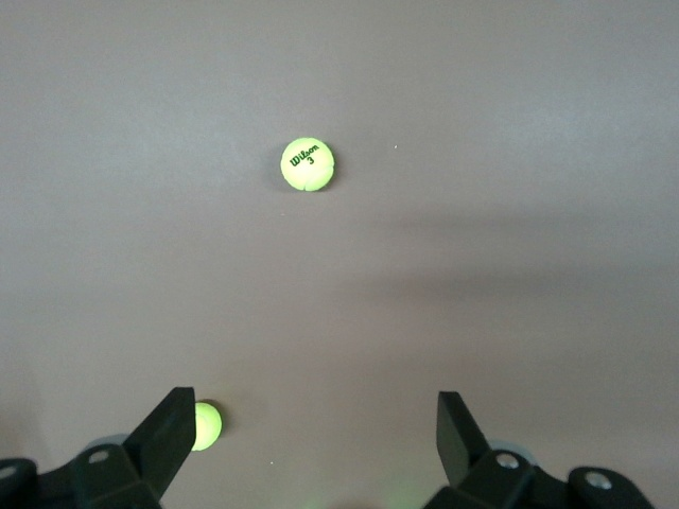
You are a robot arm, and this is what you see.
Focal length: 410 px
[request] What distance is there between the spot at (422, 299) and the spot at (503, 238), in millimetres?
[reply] The distance is about 146 millimetres.
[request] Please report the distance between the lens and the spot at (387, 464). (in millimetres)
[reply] About 664 millimetres.
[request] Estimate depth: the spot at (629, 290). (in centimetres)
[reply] Depth: 61.2 centimetres.
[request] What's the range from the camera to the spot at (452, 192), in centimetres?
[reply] Maybe 57.9 centimetres.
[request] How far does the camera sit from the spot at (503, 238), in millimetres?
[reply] Its depth is about 593 millimetres.
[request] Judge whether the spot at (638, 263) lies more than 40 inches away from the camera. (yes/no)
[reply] no
